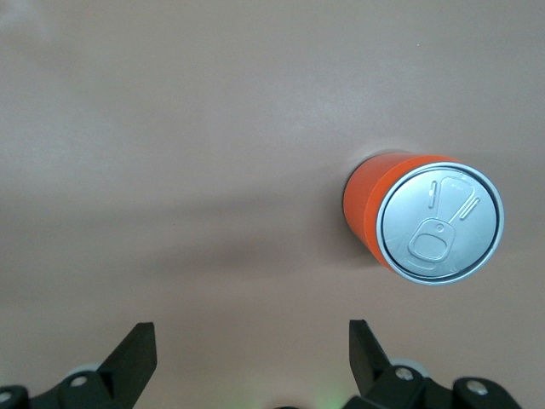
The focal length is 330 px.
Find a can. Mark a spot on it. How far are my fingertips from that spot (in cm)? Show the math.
Where the fingertips would meet: pixel (252, 325), depth ≈ 16.4 cm
Can: pixel (427, 213), depth ≈ 42.9 cm
Forward = object depth - fingertip depth = 42.9 - 16.4 = 26.5 cm
Right of the fingertips ≈ 21.0 cm
Down from the fingertips ≈ -5.0 cm
Distance = sqrt(forward^2 + right^2 + down^2) = sqrt(26.5^2 + 21.0^2 + (-5.0)^2) = 34.2 cm
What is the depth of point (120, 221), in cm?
65.2
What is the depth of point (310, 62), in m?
0.581
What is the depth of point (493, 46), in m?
0.564
